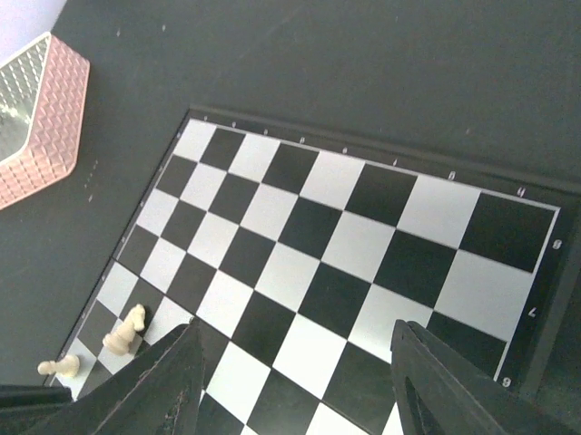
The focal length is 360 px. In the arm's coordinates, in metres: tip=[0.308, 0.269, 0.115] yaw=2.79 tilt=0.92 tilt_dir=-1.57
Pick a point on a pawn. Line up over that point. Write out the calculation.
Pawn: at (67, 367)
Where the gripper would land: (373, 352)
Gap right in the picture ≈ -0.216 m
Gap up in the picture ≈ -0.009 m
Picture right, in the arm's axes = (cos(yaw), sin(yaw)) = (cos(2.79), sin(2.79)) = (-0.939, 0.344)
Picture up, in the arm's axes = (-sin(yaw), cos(yaw)) = (-0.344, -0.939)
Move = gap right * picture right + gap up * picture up = -0.216 * (-0.939, 0.344) + (-0.009) * (-0.344, -0.939) = (0.206, -0.066) m
New position = tip + move = (0.308, 0.269) + (0.206, -0.066) = (0.514, 0.203) m
Length of the move = sqrt(0.206^2 + (-0.066)^2) = 0.216 m
Lined up already (within 0.02 m)? 0.216 >= 0.02, so no
